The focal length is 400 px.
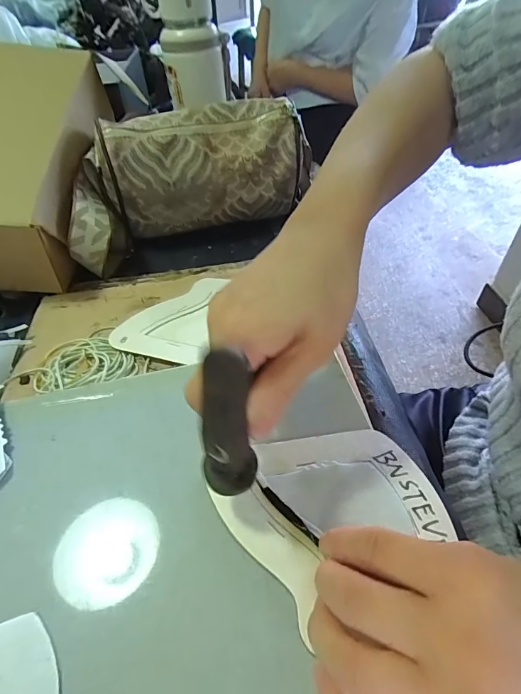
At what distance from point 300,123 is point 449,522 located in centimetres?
43.7

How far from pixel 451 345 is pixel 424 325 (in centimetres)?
11.3

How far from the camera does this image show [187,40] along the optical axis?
1.749ft

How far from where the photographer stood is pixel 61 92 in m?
0.559

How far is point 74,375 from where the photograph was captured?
0.335 meters

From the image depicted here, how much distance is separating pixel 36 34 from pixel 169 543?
1401mm

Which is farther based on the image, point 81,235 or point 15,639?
point 81,235

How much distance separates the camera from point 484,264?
1665 millimetres

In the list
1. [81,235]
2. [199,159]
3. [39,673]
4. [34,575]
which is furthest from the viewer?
[199,159]

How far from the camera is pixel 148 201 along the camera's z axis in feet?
1.480

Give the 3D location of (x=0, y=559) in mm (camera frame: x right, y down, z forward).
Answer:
(-144, 118, 220)

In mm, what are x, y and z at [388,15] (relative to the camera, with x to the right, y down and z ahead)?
(335, -867, 1039)

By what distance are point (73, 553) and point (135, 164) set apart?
14.69 inches

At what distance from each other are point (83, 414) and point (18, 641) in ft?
0.434

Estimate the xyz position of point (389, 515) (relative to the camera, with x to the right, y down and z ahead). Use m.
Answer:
(0.072, 0.095, 0.223)

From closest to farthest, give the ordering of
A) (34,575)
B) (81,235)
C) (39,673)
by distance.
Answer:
(39,673), (34,575), (81,235)

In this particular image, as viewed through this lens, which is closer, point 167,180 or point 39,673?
point 39,673

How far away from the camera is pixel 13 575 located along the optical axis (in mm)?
214

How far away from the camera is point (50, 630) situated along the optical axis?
0.197 m

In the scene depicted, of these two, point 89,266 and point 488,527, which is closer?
point 488,527

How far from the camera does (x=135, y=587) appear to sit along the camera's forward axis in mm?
209

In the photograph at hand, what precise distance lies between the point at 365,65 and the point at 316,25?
0.196m

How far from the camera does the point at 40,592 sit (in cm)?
20.8
